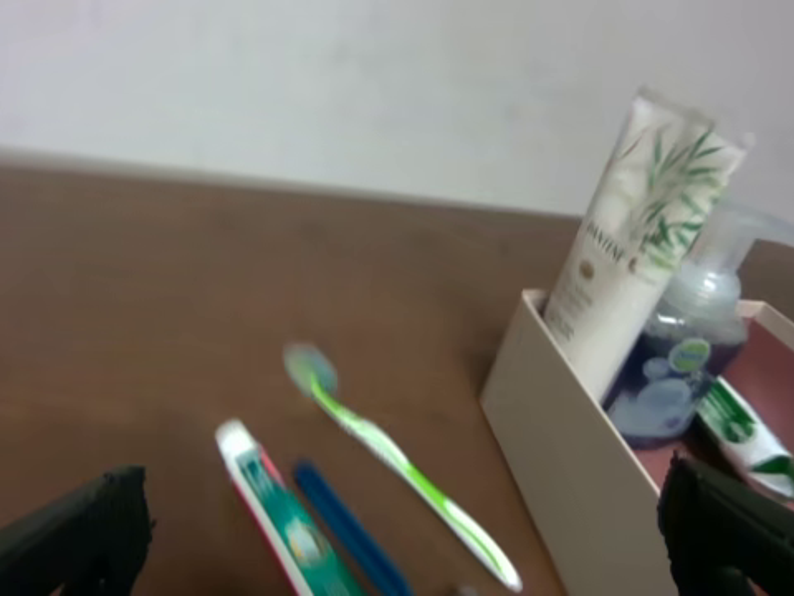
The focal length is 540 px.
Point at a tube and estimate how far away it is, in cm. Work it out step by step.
Location: (675, 163)
Opposite edges: (561, 348), (697, 113)
Span in pixels = √((697 − 561)² + (348 − 113)²) = 272 px
True span ≈ 12.5 cm
Distance from the camera = focal length × true span ÷ span in pixels = 540 × 12.5 ÷ 272 = 24.8 cm
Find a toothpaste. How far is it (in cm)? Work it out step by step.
Location: (748, 444)
Opposite edges: (731, 461), (768, 430)
Span in pixels = √((768 − 731)² + (461 − 430)²) = 48 px
True span ≈ 2.8 cm
Distance from the camera = focal length × true span ÷ span in pixels = 540 × 2.8 ÷ 48 = 31.5 cm
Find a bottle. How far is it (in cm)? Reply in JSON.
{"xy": [693, 336], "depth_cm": 30.2}
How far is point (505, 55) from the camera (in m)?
0.557
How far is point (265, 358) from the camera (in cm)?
36.1
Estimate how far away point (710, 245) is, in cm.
29.4
